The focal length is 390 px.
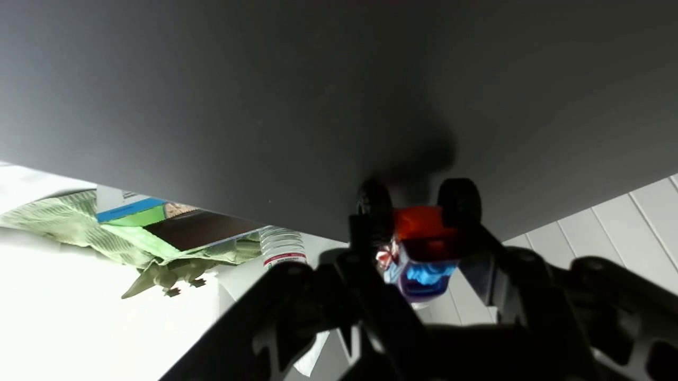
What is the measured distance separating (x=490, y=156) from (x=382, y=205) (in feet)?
0.192

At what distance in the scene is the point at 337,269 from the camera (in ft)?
0.399

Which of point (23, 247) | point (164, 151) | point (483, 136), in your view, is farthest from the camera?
point (23, 247)

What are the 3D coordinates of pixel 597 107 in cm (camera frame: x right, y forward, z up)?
(10.4, 15.9, 3.5)

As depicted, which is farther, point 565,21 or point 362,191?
point 362,191

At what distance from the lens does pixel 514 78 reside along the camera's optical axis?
0.427 feet

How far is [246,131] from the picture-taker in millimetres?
126

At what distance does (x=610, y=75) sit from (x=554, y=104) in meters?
0.020

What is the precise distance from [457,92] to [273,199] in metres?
0.089

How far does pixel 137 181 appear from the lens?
0.456 feet

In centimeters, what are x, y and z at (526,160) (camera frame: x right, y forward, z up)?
(9.0, 19.0, 1.6)

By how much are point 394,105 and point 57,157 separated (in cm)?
10.7

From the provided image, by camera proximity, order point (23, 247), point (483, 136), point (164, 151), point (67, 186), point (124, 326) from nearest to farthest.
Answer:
point (164, 151), point (483, 136), point (67, 186), point (23, 247), point (124, 326)

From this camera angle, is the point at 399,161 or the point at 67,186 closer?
the point at 399,161

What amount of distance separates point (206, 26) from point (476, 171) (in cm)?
14.1

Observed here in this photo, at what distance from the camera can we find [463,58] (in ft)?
0.382

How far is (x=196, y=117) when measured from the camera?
11.6 centimetres

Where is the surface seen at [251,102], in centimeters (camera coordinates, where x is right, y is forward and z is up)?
(-2.7, 11.5, 2.7)

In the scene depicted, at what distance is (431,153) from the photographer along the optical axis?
0.164 m

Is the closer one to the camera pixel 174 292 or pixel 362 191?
pixel 362 191

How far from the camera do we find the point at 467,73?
12.3 centimetres

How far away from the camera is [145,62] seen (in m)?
0.094

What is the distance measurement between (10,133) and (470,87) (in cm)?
13.7
